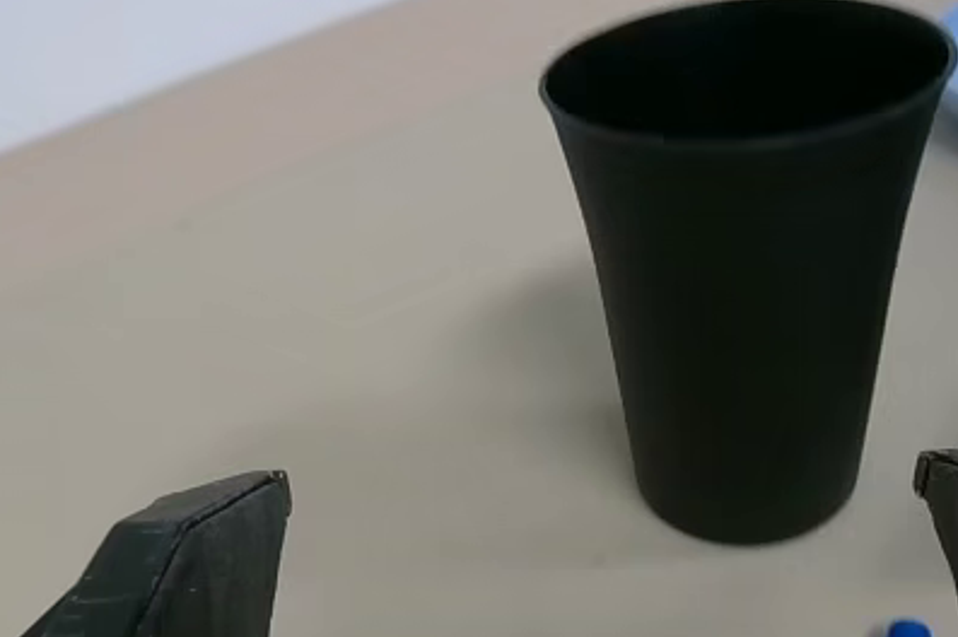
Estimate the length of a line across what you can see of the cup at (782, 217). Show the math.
Real size ~ 11.7 cm
Edges: (729, 2), (851, 491)
Size in pixels = sqrt((851 - 729)**2 + (491 - 2)**2) = 504 px
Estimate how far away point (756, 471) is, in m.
0.211
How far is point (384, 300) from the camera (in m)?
0.331
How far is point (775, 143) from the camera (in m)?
0.158
